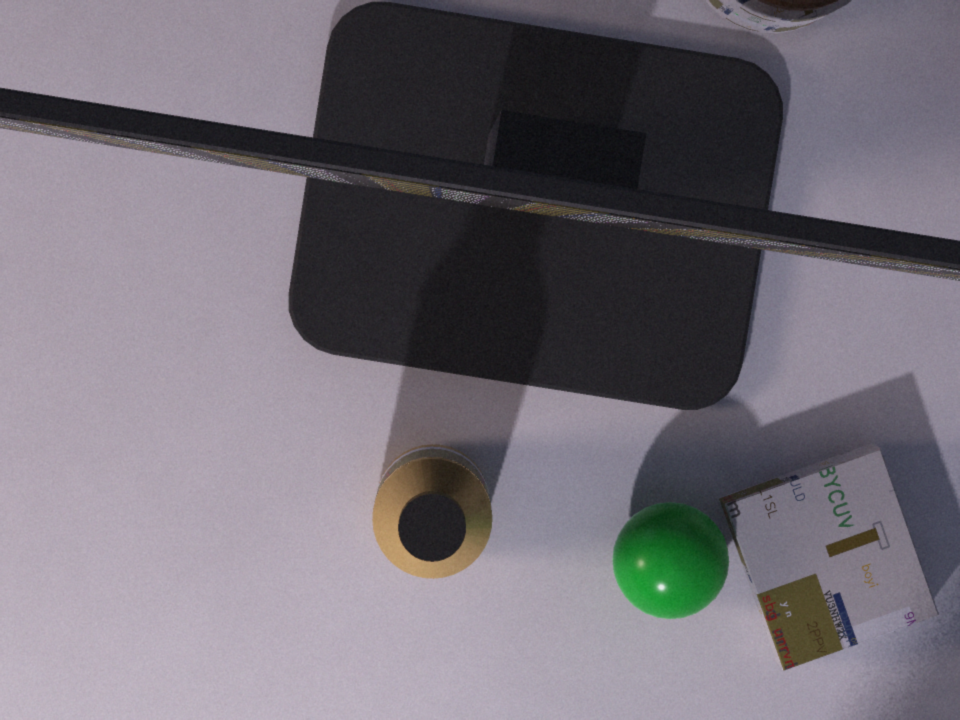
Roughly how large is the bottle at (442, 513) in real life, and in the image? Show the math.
Actual size ≈ 5.3 cm
Endpoints: (376, 497), (491, 526)
Size in the image = √((491 - 376)² + (526 - 497)²) = 119 px
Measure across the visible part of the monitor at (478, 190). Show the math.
Actual size ≈ 16.9 cm
Endpoints: (450, 372), (505, 21)
Size in the image = √((505 - 450)² + (372 - 21)²) = 355 px
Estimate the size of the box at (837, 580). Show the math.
Actual size ≈ 8.7 cm
Endpoints: (798, 469), (859, 642)
Size in the image = √((859 - 798)² + (642 - 469)²) = 183 px
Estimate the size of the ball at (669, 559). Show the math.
Actual size ≈ 5.4 cm
Endpoints: (629, 519), (711, 601)
Size in the image = √((711 - 629)² + (601 - 519)²) = 116 px
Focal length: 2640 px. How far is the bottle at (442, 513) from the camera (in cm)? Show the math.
Depth = focal length · actual size / size in the image = 2640 · 5.3 / 119 = 117.6 cm
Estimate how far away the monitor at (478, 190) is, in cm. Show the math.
Depth = focal length · actual size / size in the image = 2640 · 16.9 / 355 = 125.7 cm
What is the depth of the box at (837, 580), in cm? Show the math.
Depth = focal length · actual size / size in the image = 2640 · 8.7 / 183 = 125.5 cm
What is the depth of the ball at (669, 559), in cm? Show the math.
Depth = focal length · actual size / size in the image = 2640 · 5.4 / 116 = 122.9 cm
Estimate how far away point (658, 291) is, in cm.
126.2
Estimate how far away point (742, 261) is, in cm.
126.2
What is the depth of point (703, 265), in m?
1.262
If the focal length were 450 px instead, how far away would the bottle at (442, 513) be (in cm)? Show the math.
Depth = focal length · actual size / size in the image = 450 · 5.3 / 119 = 20.0 cm
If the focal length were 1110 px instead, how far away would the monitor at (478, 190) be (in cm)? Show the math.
Depth = focal length · actual size / size in the image = 1110 · 16.9 / 355 = 52.8 cm
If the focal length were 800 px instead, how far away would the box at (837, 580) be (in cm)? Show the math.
Depth = focal length · actual size / size in the image = 800 · 8.7 / 183 = 38.0 cm
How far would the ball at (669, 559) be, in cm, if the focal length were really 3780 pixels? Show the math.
Depth = focal length · actual size / size in the image = 3780 · 5.4 / 116 = 176.0 cm
